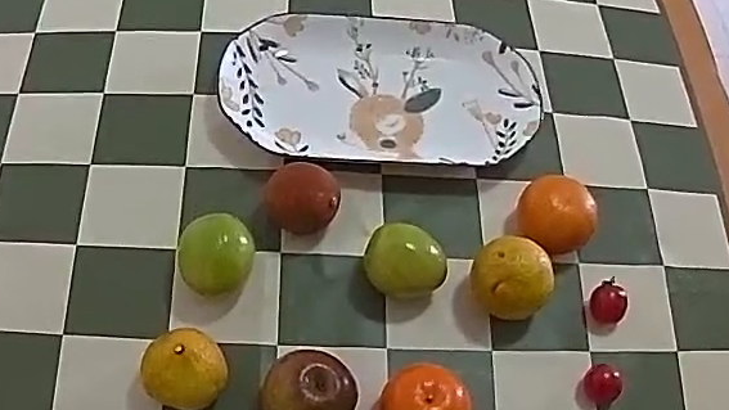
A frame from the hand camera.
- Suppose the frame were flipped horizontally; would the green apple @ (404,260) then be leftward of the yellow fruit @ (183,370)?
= yes
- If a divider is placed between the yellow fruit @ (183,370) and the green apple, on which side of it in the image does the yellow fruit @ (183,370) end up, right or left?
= left
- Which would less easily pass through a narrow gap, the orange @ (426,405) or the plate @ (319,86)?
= the plate
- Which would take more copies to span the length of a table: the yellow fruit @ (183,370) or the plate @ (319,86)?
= the yellow fruit
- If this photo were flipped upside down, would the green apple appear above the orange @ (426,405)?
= no
